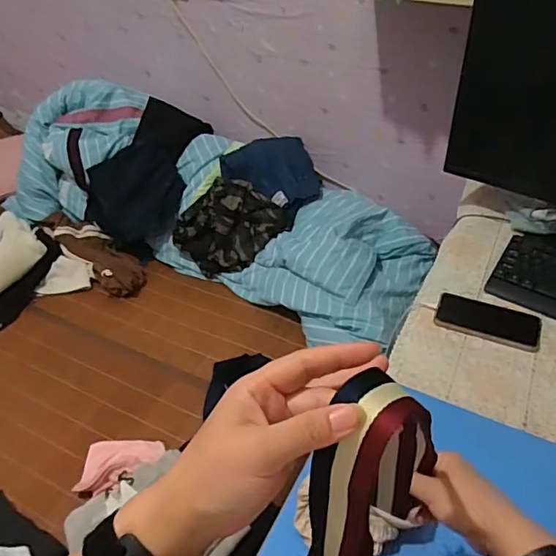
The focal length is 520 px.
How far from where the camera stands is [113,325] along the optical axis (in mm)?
1297

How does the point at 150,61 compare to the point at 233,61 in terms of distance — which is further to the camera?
the point at 150,61

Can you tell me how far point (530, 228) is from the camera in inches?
40.86

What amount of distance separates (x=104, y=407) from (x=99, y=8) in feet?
4.233

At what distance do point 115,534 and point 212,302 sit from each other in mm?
1153

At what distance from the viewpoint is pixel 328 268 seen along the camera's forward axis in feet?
4.173

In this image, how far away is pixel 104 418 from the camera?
1125mm

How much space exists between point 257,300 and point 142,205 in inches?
17.84

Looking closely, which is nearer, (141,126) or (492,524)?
(492,524)

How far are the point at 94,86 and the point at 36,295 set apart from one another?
68.1 centimetres

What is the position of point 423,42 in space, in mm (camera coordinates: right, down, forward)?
(356, -576, 1259)

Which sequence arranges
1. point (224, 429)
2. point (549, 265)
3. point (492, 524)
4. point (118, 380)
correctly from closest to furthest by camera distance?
point (224, 429) → point (492, 524) → point (549, 265) → point (118, 380)

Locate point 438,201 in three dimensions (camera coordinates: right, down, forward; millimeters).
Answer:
(472, -225, 1515)

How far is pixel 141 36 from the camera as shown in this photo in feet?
5.419

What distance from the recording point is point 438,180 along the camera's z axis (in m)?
1.494

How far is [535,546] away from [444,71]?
1.178 metres

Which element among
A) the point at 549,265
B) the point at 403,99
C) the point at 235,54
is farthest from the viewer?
the point at 235,54

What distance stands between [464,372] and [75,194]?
1275 mm

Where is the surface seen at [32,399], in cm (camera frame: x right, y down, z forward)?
(-53.6, 26.5, 112.7)

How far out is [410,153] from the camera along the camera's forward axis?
4.771 feet

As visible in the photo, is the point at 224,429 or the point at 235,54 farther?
the point at 235,54

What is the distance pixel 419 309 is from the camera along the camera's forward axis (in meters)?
0.915

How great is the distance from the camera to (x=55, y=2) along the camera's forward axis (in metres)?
1.722
